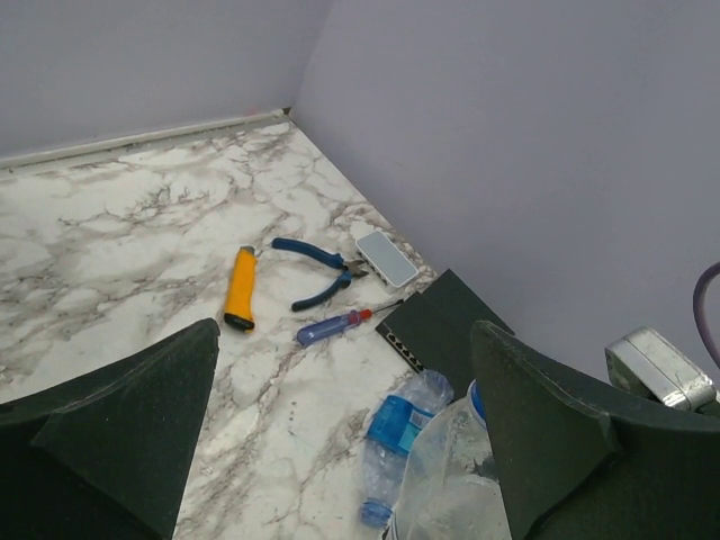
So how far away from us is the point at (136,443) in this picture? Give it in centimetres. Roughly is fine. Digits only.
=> 10
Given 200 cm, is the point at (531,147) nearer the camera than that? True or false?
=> true
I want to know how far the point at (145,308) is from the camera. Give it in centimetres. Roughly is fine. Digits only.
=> 51
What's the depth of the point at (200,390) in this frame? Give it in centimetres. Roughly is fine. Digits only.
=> 13
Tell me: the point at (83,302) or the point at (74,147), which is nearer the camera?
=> point at (83,302)
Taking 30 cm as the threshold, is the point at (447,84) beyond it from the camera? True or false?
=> true
